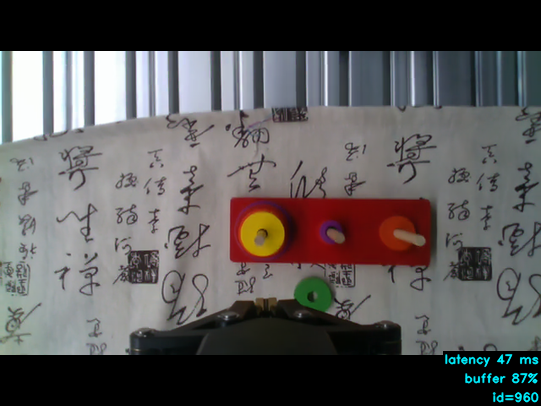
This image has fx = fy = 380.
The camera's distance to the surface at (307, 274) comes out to 35.6 cm.
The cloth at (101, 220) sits 35.9 cm from the camera.
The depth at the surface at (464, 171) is 35.2 cm.
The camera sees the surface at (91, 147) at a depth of 35.0 cm.
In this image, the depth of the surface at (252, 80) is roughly 35.8 cm.
